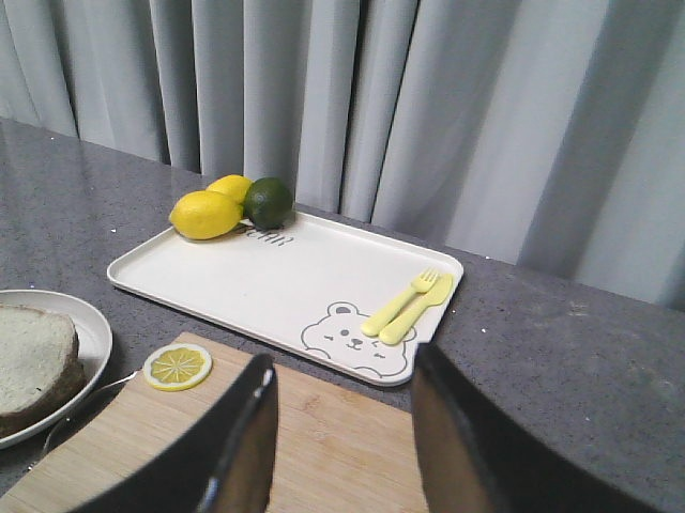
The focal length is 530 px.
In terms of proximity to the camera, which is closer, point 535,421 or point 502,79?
point 535,421

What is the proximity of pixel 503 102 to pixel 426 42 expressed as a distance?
13.3 centimetres

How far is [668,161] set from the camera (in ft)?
2.057

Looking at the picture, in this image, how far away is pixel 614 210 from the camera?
69.6cm

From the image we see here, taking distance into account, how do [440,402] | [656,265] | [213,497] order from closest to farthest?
[213,497] → [440,402] → [656,265]

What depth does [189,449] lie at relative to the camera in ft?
0.251

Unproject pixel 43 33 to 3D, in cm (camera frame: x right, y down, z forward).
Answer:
(-50.0, -35.6, 89.7)

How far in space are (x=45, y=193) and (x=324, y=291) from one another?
0.462 meters

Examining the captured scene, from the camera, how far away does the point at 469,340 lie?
1.880 feet

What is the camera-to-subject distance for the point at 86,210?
0.749m

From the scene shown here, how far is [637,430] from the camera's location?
483 millimetres

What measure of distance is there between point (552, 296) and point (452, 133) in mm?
255

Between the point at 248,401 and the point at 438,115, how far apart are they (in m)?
0.663

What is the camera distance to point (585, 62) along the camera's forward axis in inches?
23.46

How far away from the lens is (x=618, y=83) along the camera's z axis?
0.623m

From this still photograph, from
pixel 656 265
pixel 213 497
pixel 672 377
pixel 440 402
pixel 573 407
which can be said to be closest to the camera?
pixel 213 497

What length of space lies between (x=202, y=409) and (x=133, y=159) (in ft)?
1.985

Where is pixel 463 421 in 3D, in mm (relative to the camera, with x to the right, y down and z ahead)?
(19, 27, 81)

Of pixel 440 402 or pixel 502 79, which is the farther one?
pixel 502 79

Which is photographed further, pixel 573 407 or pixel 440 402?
pixel 573 407

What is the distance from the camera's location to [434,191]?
77.8cm

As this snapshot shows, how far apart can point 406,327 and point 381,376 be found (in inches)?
3.09

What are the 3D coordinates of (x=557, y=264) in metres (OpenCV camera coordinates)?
(0.309, 0.029, 0.753)
